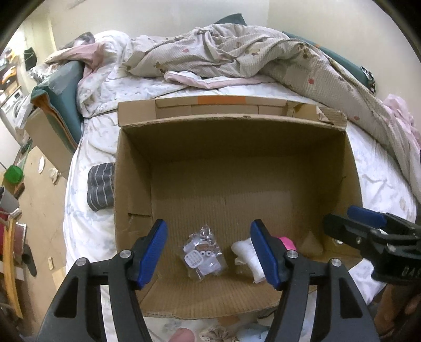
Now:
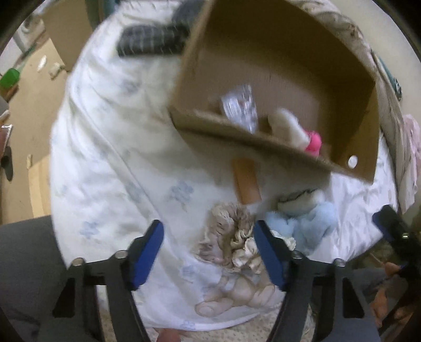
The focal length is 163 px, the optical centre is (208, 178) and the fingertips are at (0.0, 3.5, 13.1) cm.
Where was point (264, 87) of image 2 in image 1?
[222, 213]
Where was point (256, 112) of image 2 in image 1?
[218, 247]
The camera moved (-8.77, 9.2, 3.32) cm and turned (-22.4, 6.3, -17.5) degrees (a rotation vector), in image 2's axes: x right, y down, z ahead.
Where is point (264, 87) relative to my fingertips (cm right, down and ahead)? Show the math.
In image 1: (222, 213)
Lens distortion: too large to triangulate
Depth ~ 19.1 cm
Right of the camera ~ 7.8 cm
Down from the camera ~ -12.8 cm
From the fingertips = (right, down, depth) - fingertips = (7.8, -12.8, 19.1) - (0.0, 3.5, 13.1) = (7.8, -16.3, 6.0) cm
If I closed now, would that point be between the fingertips? no
